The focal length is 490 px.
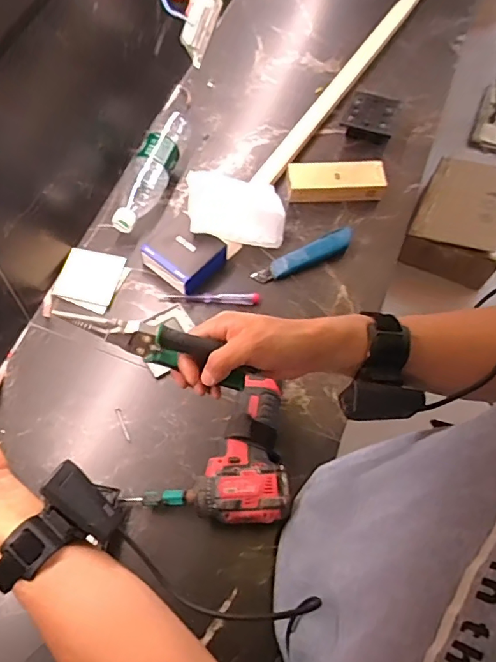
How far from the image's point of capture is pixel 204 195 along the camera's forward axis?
733 millimetres

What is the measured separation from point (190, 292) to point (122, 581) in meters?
0.434

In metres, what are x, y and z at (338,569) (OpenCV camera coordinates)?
(0.069, 0.193, 0.392)

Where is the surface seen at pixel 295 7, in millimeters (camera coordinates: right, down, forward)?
(79, -644, 1078)

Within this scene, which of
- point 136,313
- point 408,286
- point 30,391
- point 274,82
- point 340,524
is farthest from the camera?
point 408,286

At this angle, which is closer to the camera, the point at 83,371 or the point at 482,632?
the point at 482,632

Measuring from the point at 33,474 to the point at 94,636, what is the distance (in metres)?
0.298

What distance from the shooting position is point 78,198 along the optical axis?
2.428 feet

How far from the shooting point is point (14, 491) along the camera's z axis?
1.230 ft

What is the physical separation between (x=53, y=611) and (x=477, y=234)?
182.0 centimetres

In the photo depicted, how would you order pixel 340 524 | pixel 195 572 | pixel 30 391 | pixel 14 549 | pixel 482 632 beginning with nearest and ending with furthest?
pixel 482 632 < pixel 14 549 < pixel 340 524 < pixel 195 572 < pixel 30 391

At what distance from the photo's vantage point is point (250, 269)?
749 mm

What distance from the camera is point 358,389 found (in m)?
0.460

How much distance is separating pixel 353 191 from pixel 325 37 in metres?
0.419

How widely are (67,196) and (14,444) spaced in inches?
15.11

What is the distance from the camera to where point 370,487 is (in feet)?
1.410

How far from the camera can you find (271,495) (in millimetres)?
511

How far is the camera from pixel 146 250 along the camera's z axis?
0.703 meters

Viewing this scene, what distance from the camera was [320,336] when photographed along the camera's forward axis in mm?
447

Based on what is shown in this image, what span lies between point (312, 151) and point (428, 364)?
561 mm

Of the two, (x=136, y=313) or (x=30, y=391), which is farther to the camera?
(x=136, y=313)

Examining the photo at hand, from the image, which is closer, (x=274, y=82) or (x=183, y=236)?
(x=183, y=236)

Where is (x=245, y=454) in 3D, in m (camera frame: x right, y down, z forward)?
(-0.008, 0.143, 0.554)
